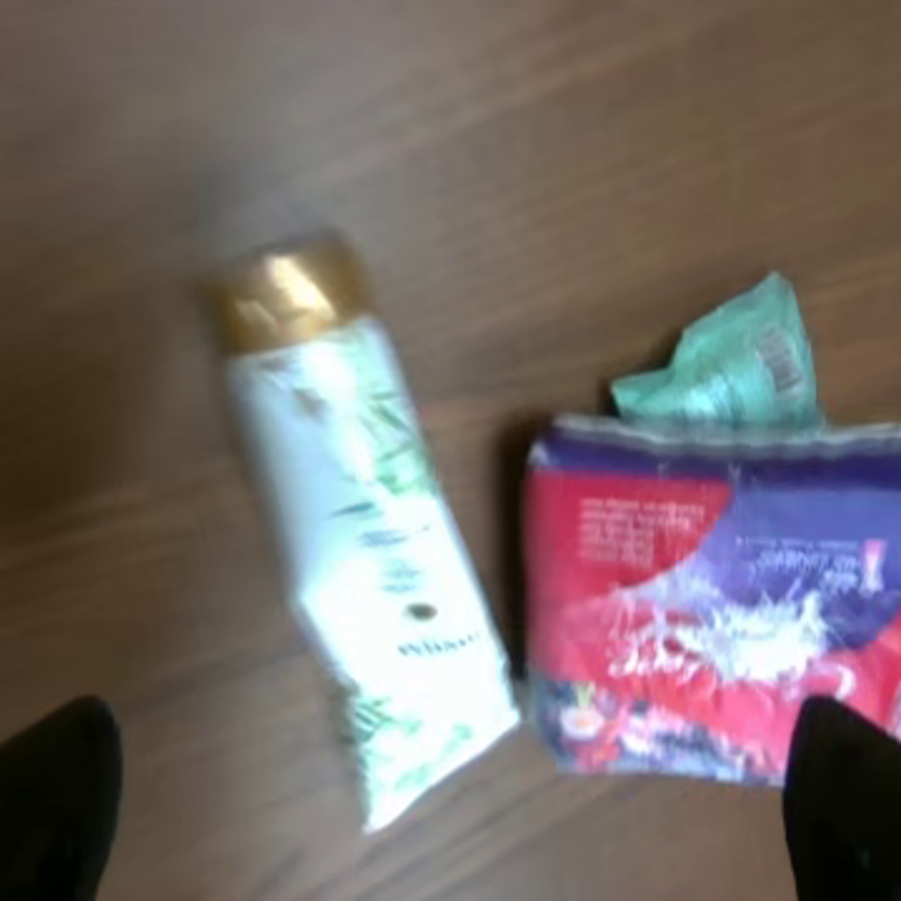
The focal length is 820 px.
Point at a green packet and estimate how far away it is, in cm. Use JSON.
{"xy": [732, 384], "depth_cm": 30.5}
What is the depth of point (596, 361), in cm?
31.3
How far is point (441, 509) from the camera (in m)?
0.285
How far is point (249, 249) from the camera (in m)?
0.271
